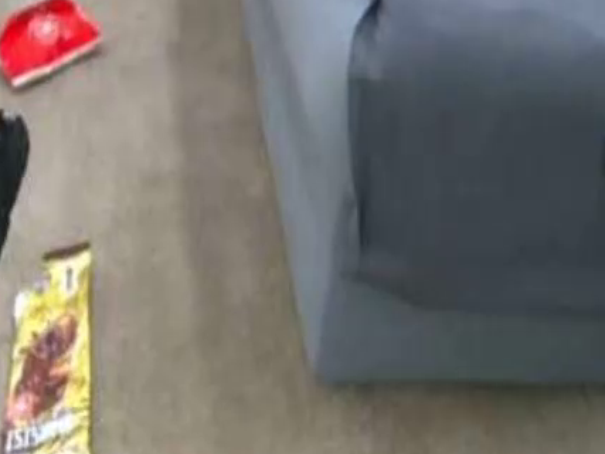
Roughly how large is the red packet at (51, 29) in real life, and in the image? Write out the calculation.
Real size ~ 14.4 cm
Opposite edges: (0, 64), (81, 10)
Size in pixels = sqrt((81 - 0)**2 + (64 - 10)**2) = 97 px
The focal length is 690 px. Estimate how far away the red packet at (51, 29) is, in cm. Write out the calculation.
Distance from the camera = focal length * real size / size in pixels = 690 * 14.4 / 97 = 102.4 cm
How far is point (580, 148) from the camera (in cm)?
51.8
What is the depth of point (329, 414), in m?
0.65
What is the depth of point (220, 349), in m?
0.69
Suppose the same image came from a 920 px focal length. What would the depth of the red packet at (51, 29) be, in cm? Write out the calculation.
Distance from the camera = focal length * real size / size in pixels = 920 * 14.4 / 97 = 136.6 cm
